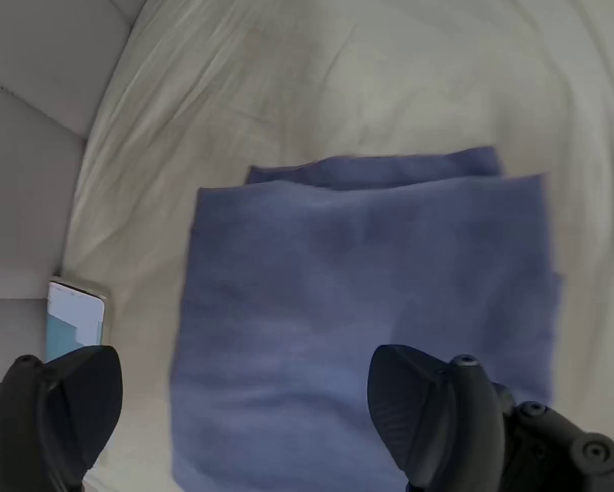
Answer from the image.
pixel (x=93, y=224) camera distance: 19.7cm
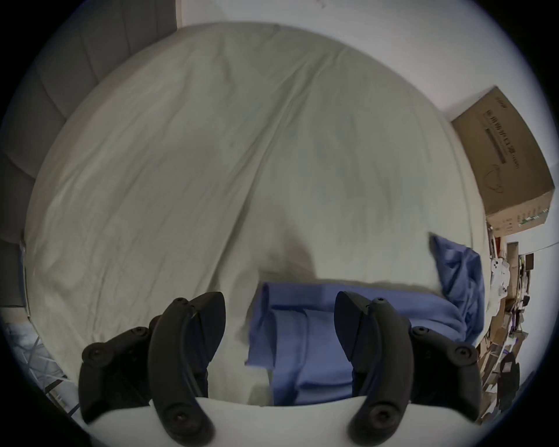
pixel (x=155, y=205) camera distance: 11.5cm
